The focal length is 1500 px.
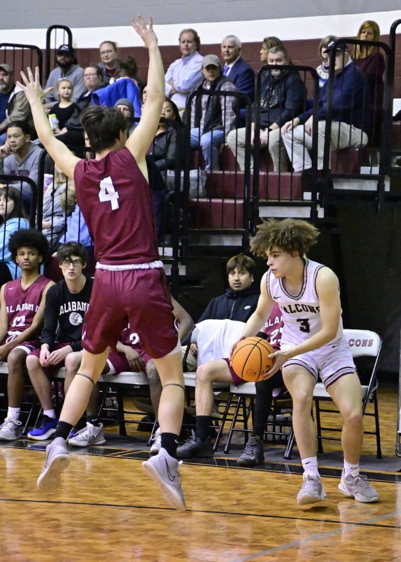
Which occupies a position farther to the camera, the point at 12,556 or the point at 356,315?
the point at 356,315

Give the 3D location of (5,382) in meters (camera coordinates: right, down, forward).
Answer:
(-1.74, 0.90, 13.33)

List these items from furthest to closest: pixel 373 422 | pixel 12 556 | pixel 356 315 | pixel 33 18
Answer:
pixel 33 18 → pixel 356 315 → pixel 373 422 → pixel 12 556

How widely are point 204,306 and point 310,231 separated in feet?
32.4

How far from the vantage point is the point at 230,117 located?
49.8ft

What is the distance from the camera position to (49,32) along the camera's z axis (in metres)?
20.2

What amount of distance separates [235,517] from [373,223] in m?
10.4

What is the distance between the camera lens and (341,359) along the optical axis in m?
8.48

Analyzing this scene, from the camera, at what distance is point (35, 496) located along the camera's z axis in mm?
8324

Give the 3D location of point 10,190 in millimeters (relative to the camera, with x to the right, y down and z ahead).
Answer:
(-1840, -875, 14505)

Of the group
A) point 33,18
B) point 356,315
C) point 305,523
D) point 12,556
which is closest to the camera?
point 12,556

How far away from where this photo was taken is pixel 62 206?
15000 millimetres

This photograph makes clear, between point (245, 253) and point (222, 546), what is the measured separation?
282 inches

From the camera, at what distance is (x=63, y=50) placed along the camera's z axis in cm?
1947

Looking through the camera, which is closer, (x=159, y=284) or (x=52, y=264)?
(x=159, y=284)

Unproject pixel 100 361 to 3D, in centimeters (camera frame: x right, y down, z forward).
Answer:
(-50, 40, 742)

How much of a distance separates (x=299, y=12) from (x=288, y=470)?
10765 millimetres

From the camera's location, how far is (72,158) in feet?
24.5

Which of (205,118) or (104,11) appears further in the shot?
(104,11)

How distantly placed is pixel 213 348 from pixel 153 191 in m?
2.56

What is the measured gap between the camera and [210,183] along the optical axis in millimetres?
14040

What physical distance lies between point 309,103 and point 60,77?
16.6 ft

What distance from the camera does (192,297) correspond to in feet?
60.6
